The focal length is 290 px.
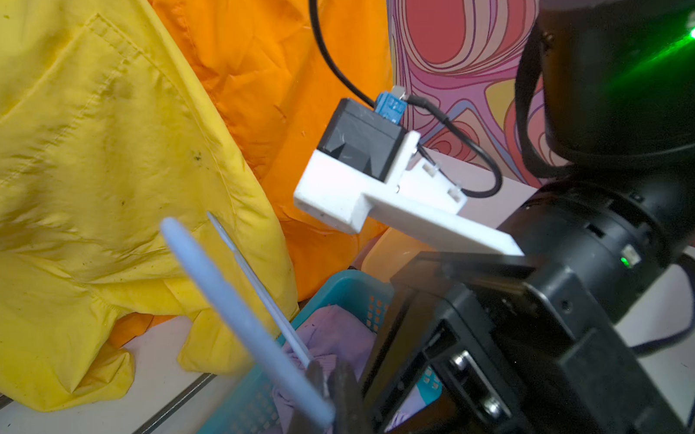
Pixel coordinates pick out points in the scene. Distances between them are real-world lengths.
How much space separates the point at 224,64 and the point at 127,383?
0.418m

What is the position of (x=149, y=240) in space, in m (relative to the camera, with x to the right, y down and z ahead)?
(-0.186, 0.020, 0.258)

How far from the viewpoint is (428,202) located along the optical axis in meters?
0.133

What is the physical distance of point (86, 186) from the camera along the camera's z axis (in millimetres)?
173

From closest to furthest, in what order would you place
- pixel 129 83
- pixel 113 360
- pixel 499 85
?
1. pixel 129 83
2. pixel 113 360
3. pixel 499 85

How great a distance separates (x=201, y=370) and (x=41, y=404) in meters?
0.196

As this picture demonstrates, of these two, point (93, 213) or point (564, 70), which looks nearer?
point (564, 70)

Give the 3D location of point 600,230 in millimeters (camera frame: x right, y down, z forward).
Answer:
(97, 5, 121)

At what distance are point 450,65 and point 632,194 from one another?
66.3cm

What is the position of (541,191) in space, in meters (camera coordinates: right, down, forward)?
(0.093, -0.012, 0.150)

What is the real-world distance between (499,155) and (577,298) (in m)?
0.700

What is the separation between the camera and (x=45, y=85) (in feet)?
0.419

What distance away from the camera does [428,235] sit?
130mm

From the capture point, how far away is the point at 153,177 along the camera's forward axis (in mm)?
207

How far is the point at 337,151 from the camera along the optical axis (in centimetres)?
11.6

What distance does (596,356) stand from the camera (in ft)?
0.285

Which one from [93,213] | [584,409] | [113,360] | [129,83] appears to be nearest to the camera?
[584,409]

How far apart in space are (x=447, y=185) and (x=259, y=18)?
226 mm

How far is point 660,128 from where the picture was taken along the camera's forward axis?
0.368ft

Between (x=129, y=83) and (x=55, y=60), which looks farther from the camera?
(x=129, y=83)

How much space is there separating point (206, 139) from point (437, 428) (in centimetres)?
20.6

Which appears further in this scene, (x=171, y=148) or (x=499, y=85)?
(x=499, y=85)

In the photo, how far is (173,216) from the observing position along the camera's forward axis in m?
0.249
